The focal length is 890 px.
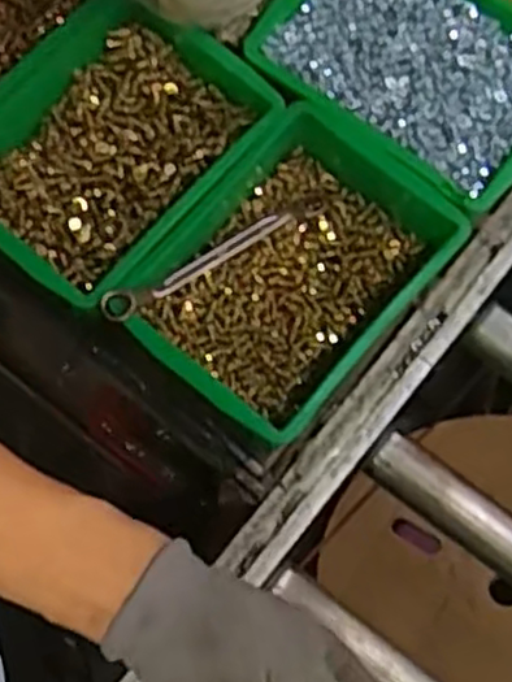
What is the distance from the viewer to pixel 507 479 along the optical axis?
1004mm

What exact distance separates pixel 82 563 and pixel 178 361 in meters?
0.293

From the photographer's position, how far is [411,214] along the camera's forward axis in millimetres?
783

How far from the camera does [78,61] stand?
0.774 meters

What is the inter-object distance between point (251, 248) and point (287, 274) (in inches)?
1.48

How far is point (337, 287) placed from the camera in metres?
0.758

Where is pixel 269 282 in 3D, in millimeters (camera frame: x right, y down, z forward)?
(11, -48, 754)

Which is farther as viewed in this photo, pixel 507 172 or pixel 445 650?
pixel 445 650

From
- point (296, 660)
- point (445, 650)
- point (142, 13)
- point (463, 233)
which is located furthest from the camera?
point (445, 650)

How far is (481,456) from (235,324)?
0.410m

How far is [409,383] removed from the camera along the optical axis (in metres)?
0.755

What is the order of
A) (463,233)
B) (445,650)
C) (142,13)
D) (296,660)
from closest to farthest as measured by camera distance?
(296,660), (463,233), (142,13), (445,650)

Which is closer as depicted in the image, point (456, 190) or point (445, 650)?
point (456, 190)

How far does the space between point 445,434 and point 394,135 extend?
38.7 centimetres

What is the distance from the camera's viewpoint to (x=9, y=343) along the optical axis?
45.81 inches

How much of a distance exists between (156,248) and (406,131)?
0.236 m

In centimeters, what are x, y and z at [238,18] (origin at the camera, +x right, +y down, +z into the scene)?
(-1.6, -27.0, 78.1)

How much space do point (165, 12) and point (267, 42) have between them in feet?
0.288

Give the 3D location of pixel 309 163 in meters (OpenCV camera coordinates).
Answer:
(0.046, -0.151, 0.782)

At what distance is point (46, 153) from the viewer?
777mm

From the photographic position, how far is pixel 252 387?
2.345ft

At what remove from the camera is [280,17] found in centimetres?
78.7

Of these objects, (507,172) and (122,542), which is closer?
(122,542)
